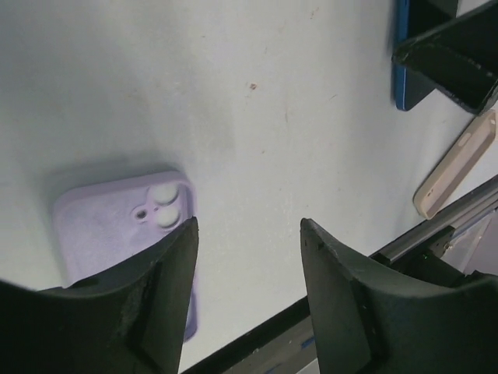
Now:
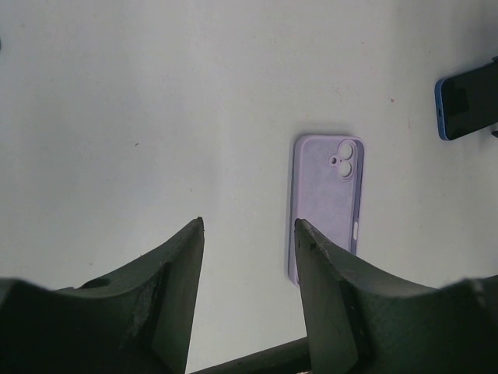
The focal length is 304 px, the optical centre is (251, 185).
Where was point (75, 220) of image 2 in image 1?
out of view
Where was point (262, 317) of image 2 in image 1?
out of view
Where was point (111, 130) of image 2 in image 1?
out of view
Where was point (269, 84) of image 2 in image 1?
out of view
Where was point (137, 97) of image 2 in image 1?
out of view
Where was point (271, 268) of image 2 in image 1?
hidden
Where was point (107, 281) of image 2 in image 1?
on the gripper
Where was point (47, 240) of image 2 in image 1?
out of view
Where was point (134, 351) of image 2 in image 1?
on the gripper
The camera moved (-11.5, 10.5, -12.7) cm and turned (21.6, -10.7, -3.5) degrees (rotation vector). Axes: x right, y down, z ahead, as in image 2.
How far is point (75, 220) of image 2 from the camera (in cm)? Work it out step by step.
In image 1: out of view, so can't triangulate
Depth ≈ 22.2 cm
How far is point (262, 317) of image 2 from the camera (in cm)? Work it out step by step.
In image 1: out of view, so can't triangulate
Depth ≈ 29.7 cm
